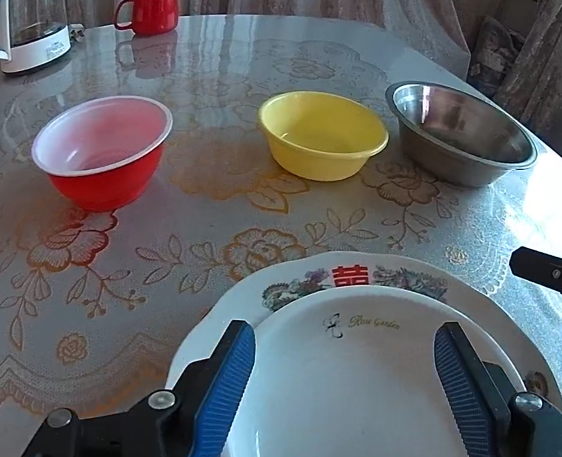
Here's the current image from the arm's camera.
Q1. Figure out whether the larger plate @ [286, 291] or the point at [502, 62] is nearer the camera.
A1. Going with the larger plate @ [286, 291].

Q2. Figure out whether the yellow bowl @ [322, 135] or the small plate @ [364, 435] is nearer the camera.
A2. Going with the small plate.

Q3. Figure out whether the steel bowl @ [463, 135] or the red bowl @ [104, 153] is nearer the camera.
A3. Going with the red bowl.

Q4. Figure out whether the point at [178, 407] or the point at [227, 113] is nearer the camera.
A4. Going with the point at [178, 407].

